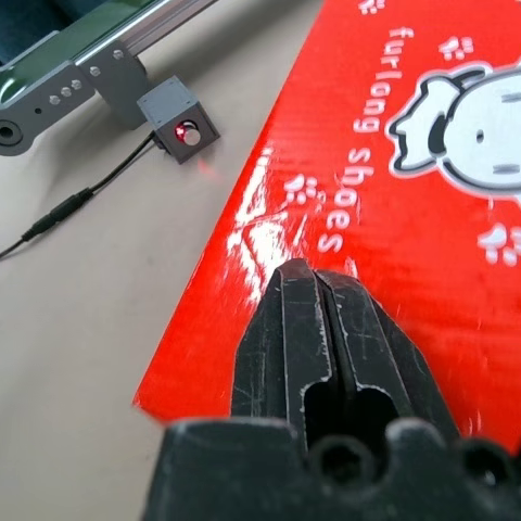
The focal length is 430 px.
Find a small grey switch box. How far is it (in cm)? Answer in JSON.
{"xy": [183, 129], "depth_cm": 30.4}
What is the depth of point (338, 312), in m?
0.076
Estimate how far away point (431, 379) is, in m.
0.066
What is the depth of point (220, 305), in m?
0.127
